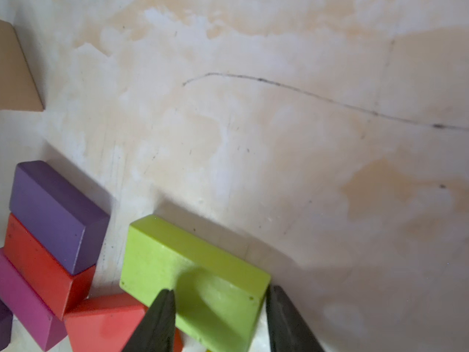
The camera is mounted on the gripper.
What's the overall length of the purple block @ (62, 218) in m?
approx. 0.06m
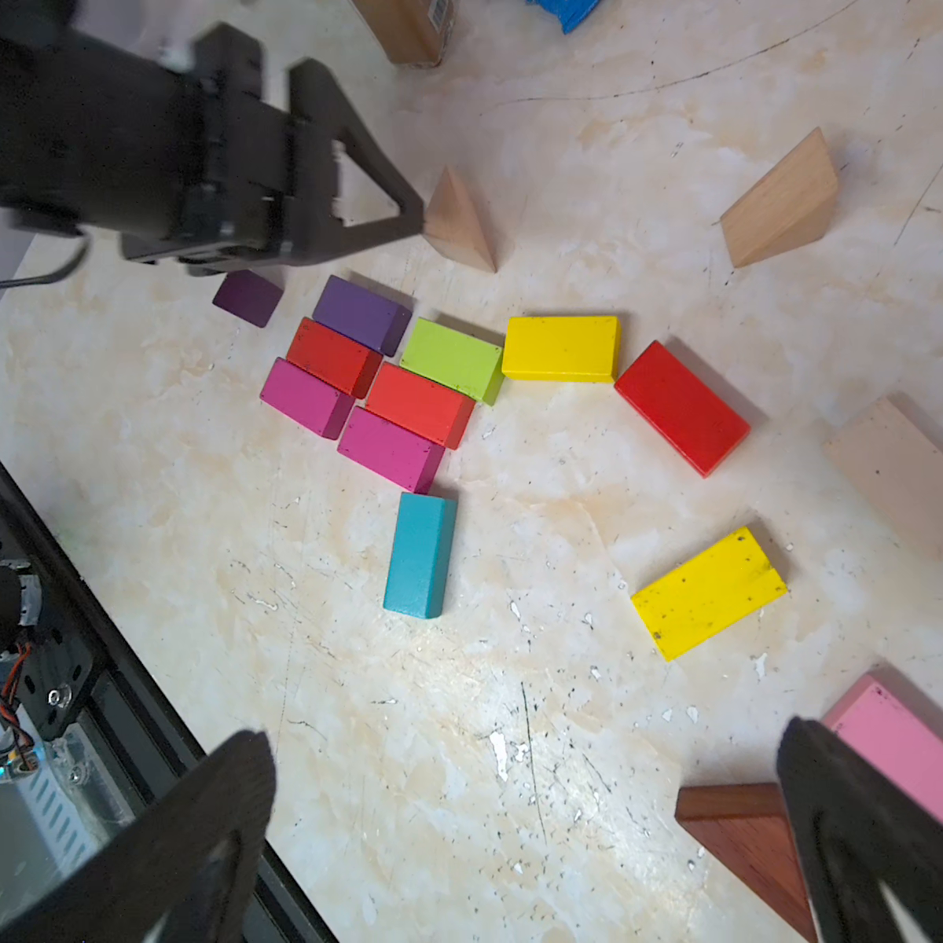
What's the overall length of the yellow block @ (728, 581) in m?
approx. 0.06m
